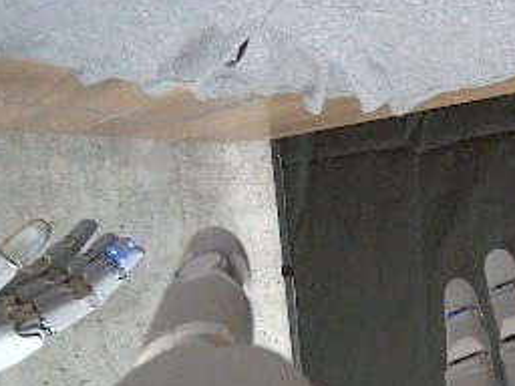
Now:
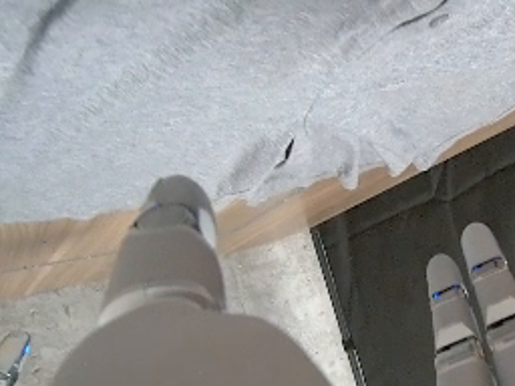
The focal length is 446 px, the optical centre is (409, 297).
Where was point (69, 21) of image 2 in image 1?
out of view
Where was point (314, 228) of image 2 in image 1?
[275, 140]
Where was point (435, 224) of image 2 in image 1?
[401, 173]
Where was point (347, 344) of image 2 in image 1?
[286, 271]
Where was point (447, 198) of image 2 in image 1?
[418, 150]
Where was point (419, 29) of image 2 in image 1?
out of view
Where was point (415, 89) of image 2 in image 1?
[397, 24]
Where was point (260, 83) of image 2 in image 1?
out of view
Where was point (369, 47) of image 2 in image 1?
out of view
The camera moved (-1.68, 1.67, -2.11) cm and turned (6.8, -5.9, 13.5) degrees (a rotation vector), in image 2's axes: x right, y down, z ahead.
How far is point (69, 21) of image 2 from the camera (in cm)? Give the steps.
In image 1: out of view, so can't triangulate
Depth by eye ≈ 18.3 cm
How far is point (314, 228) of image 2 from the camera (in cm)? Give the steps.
In image 1: (275, 140)
Lens distortion: small, but non-square pixels can throw off triangulation
Depth by eye ≈ 102.7 cm
